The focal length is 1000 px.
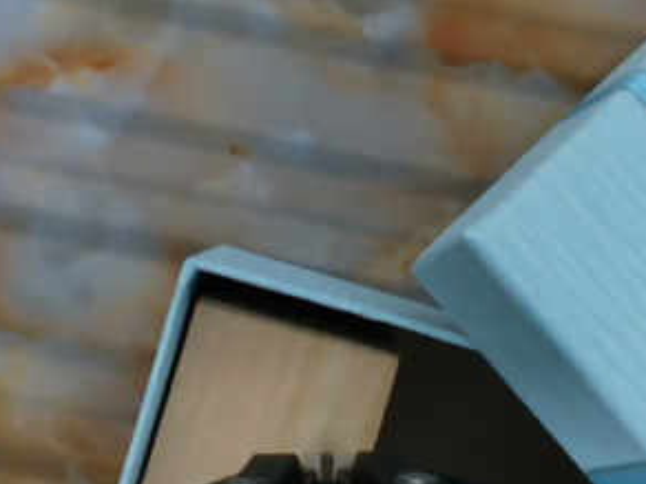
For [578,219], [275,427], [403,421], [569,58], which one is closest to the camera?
[578,219]

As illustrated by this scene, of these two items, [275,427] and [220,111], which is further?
[220,111]

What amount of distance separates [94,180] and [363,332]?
115 mm

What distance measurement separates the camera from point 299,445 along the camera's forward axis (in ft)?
0.902

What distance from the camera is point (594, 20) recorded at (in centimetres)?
32.9

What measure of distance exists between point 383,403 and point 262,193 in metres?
0.092

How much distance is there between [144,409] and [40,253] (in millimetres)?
96

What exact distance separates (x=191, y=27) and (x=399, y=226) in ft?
0.317

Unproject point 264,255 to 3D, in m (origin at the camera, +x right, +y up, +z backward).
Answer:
(-0.020, -0.004, -0.336)

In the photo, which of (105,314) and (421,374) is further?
(105,314)

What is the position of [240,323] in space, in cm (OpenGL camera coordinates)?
(-2.3, -2.3, -27.8)

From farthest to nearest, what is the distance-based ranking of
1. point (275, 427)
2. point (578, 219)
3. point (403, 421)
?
point (403, 421) → point (275, 427) → point (578, 219)

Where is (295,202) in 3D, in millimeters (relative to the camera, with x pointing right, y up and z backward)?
(-9, 13, -335)

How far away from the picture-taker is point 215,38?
33.3 centimetres

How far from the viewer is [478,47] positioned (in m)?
0.331

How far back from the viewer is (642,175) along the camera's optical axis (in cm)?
25.6

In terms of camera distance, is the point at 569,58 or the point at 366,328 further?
the point at 569,58

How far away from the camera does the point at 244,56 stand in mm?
333

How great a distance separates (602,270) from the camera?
0.804 feet

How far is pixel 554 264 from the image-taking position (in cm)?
24.2

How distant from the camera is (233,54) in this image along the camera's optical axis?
0.333 m

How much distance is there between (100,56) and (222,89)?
0.139 feet
